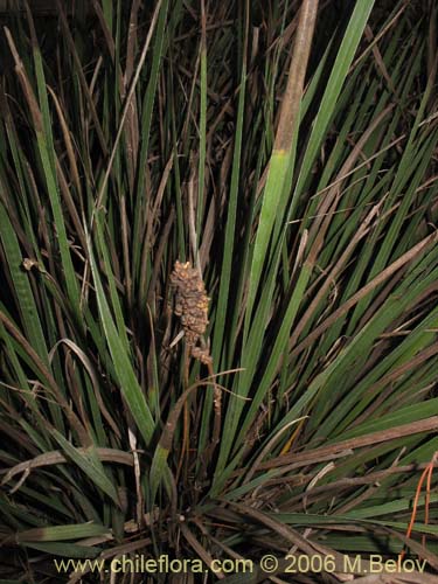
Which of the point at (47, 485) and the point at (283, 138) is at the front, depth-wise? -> the point at (283, 138)
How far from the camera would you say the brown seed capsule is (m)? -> 0.975 metres
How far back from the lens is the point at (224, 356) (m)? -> 1.267 metres
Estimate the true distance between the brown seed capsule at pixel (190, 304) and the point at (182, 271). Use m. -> 0.030 metres
